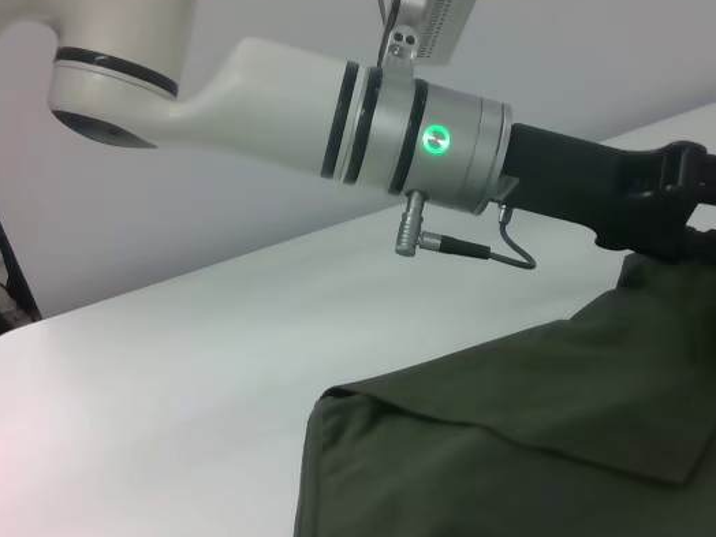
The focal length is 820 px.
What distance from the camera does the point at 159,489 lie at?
1.595 feet

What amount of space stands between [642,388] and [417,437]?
0.127 metres

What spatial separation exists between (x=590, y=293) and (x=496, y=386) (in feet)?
0.436

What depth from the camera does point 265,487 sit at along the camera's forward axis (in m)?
0.463

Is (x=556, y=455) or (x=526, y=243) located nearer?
(x=556, y=455)

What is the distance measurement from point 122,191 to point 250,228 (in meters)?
0.129

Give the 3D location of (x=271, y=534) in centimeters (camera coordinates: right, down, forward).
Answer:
(-4.4, 13.7, 42.4)

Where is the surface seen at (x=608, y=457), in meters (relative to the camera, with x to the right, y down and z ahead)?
(0.125, 0.094, 0.409)

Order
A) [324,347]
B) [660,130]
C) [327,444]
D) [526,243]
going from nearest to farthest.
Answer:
[327,444]
[324,347]
[526,243]
[660,130]

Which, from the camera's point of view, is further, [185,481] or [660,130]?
[660,130]

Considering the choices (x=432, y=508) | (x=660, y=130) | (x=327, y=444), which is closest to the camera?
(x=432, y=508)

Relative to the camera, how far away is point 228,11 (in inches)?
30.04

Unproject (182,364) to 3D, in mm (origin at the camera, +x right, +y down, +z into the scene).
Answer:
(-134, 73, 633)

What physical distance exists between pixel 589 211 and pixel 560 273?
5.98 inches

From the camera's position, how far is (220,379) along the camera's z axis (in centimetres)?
59.5

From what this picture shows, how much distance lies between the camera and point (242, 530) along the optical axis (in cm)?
43.3

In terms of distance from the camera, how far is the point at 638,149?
0.841 metres

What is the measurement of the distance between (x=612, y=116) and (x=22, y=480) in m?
0.693

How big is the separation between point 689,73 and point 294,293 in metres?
0.528

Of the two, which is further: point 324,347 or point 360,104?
point 324,347

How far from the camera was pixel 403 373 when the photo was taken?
523 millimetres

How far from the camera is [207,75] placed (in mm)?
780

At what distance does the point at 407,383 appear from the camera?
0.512 m
